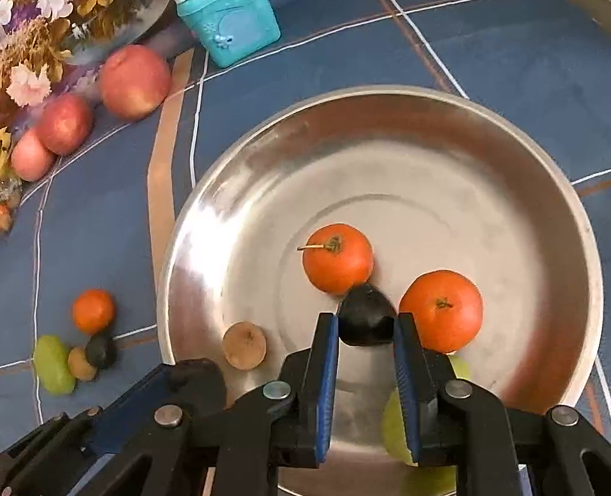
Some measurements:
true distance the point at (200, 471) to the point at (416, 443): 50 mm
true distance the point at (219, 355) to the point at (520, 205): 190 mm
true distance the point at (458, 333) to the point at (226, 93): 263 mm
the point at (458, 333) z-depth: 138 mm
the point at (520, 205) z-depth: 163 mm
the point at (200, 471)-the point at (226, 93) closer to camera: the point at (200, 471)
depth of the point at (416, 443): 65 mm
